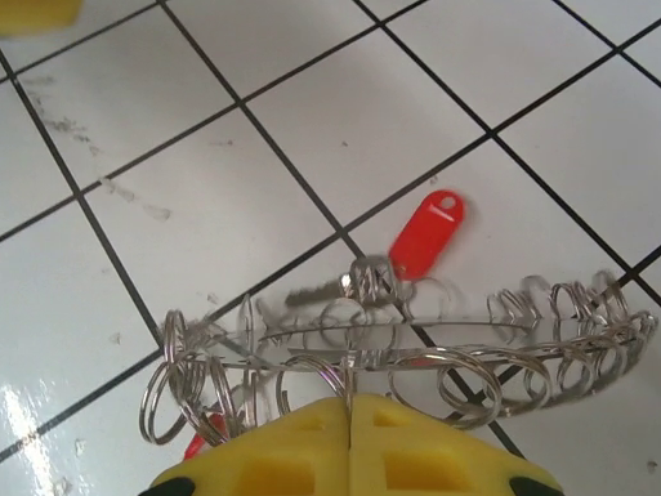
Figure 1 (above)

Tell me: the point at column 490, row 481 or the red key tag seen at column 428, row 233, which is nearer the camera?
The point at column 490, row 481.
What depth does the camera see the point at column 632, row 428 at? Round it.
Around 8 in.
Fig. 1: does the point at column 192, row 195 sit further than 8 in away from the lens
Yep.
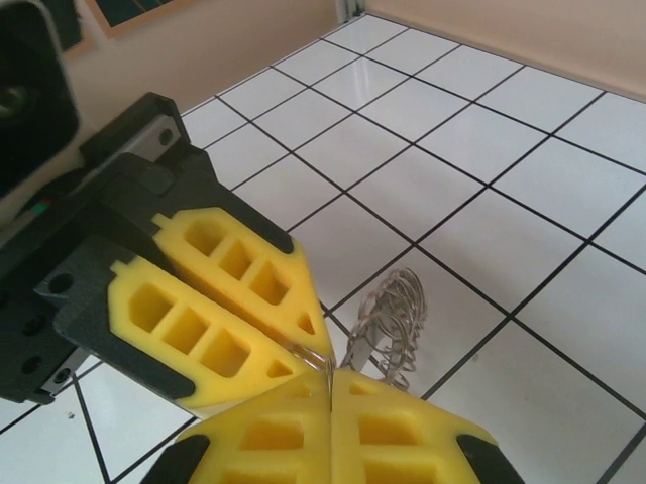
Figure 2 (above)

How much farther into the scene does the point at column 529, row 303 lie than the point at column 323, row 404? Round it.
Around 9 in.
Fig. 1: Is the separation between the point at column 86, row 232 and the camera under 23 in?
Yep.
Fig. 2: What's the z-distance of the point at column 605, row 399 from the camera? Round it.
Around 10 in.
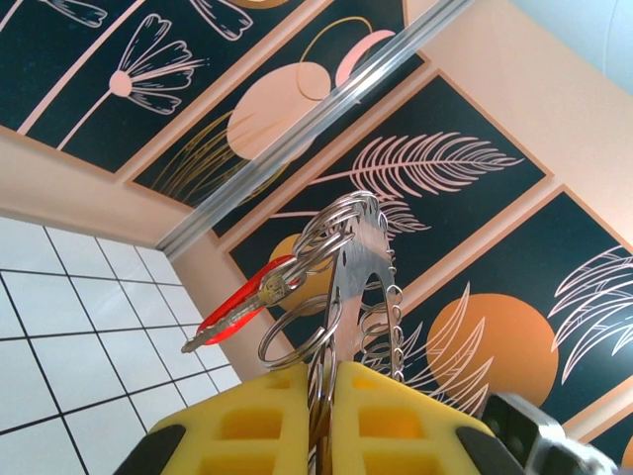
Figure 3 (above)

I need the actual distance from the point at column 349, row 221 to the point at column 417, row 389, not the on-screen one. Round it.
Around 29 in.
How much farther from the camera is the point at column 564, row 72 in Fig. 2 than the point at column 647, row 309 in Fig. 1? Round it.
10 in.
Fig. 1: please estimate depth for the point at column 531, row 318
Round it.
Around 9 in.
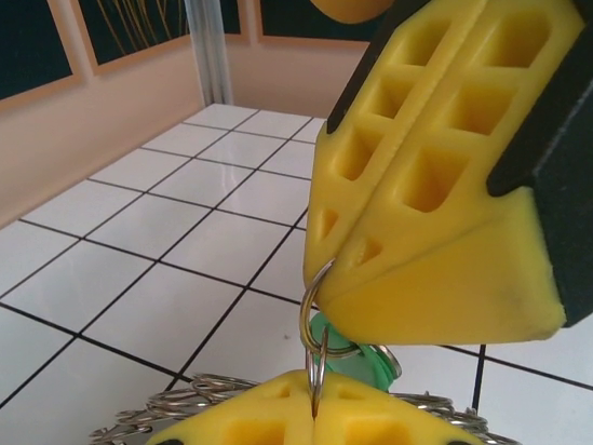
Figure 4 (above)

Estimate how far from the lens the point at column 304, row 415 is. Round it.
Around 3 in.
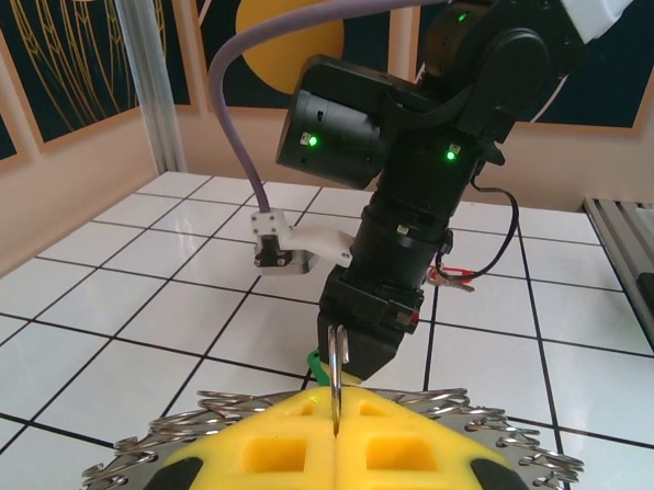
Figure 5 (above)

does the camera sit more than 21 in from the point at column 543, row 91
Nope.
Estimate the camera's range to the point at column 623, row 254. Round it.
Around 21 in.
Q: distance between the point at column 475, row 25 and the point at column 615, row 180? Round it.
Around 22 in.
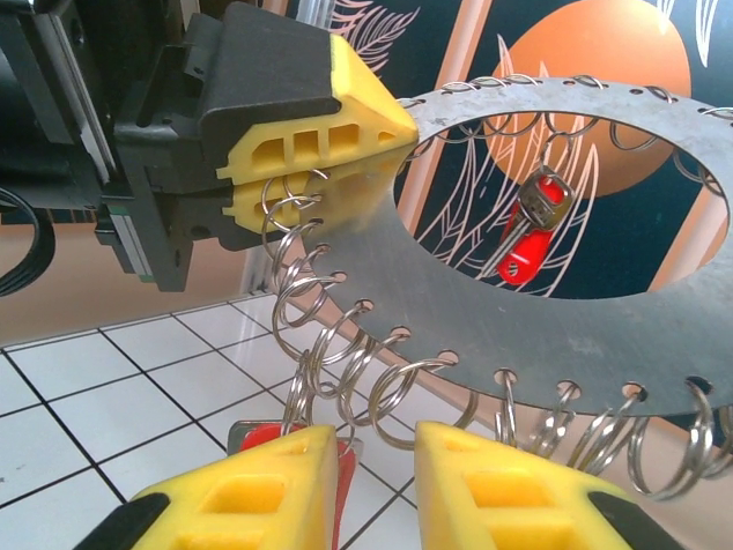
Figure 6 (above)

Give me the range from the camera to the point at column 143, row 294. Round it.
Around 27 in.
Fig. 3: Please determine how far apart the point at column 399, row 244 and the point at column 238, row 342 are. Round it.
Around 16 in.
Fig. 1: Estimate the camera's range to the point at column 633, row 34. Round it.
Around 12 in.
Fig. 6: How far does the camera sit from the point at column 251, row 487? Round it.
Around 3 in.
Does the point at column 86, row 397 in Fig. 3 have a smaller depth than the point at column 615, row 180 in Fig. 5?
Yep.
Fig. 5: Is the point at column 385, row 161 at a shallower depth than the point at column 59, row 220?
Yep.
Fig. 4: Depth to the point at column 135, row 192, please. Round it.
Around 21 in.
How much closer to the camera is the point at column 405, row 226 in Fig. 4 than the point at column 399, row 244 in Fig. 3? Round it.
29 in.
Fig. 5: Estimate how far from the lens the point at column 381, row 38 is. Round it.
Around 25 in.
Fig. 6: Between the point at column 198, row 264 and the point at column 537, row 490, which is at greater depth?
The point at column 198, row 264.
